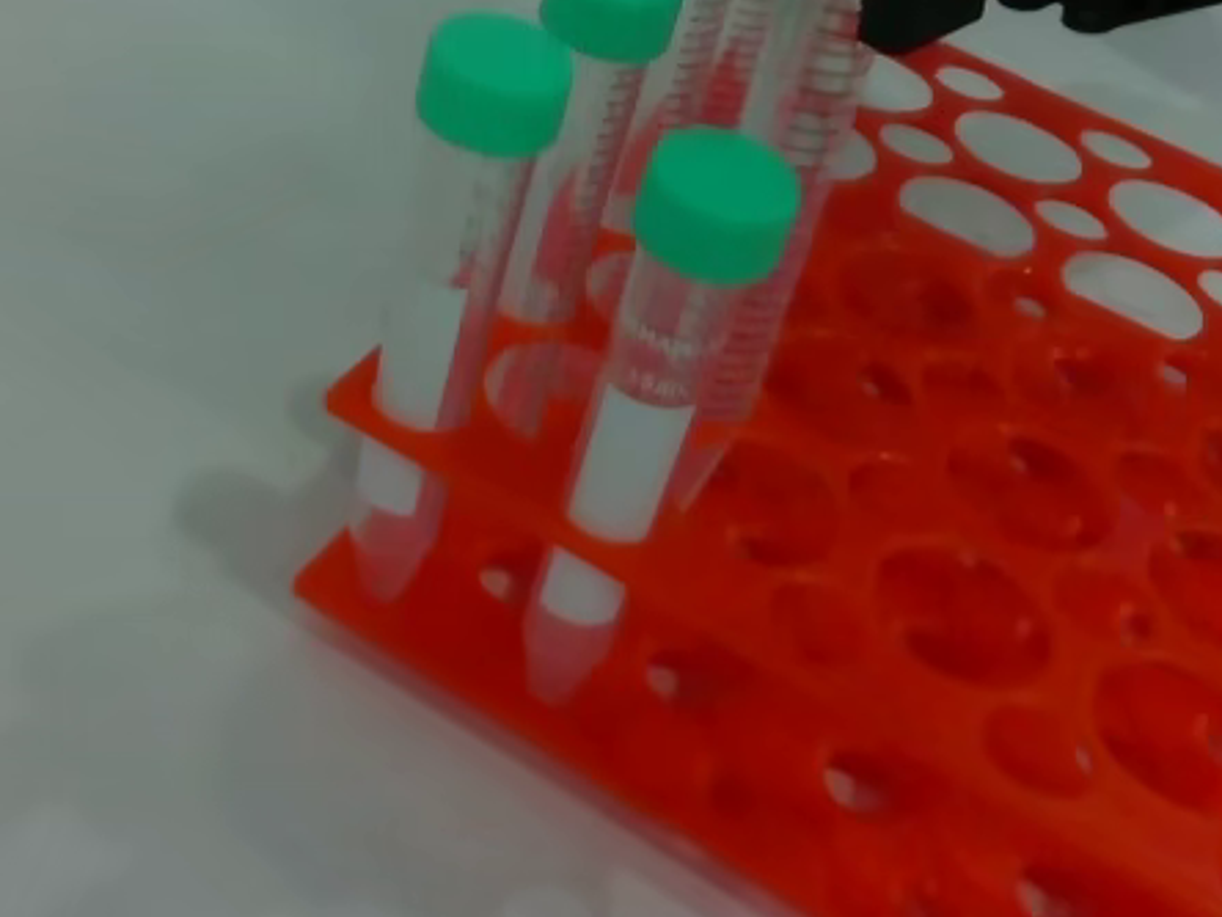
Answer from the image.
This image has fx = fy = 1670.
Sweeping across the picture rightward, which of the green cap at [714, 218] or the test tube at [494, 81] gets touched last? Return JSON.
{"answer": "the green cap"}
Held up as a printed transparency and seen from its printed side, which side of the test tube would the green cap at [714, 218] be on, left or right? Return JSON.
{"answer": "right"}
